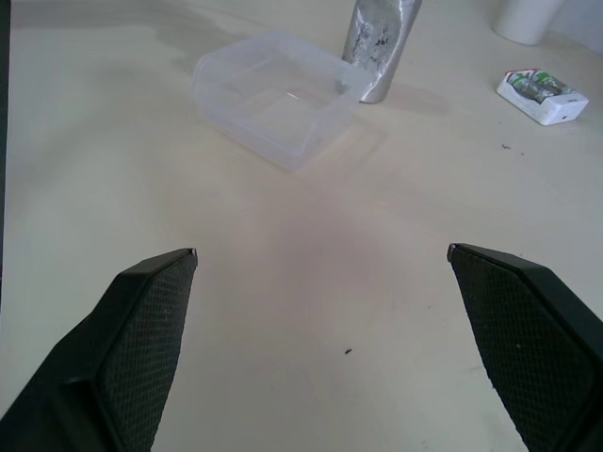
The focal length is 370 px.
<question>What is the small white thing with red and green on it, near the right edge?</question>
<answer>A small packet or box.</answer>
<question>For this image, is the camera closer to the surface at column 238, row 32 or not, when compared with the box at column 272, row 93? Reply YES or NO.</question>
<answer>NO</answer>
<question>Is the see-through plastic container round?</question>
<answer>No, it has straight sides and corners.</answer>
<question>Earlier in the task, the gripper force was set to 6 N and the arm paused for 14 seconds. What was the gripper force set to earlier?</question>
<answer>6 N.</answer>
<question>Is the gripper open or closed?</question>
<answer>Open.</answer>
